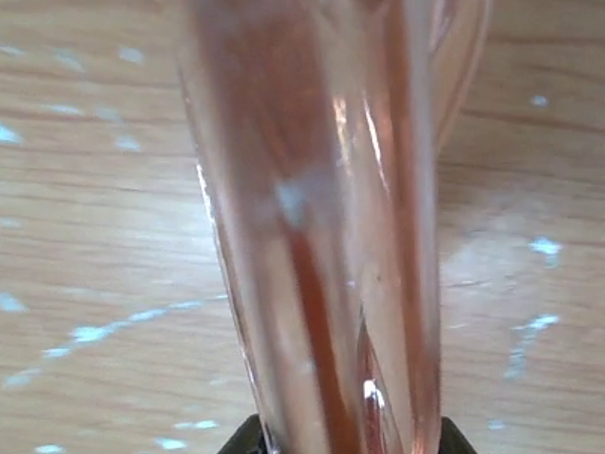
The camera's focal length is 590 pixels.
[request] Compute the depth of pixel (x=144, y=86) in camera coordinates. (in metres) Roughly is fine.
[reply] Roughly 0.11 m
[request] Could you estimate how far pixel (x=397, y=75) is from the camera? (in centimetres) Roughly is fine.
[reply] Roughly 9 cm
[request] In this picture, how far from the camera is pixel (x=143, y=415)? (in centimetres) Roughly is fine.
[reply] Roughly 16 cm
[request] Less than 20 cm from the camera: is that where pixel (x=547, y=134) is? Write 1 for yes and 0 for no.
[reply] 1
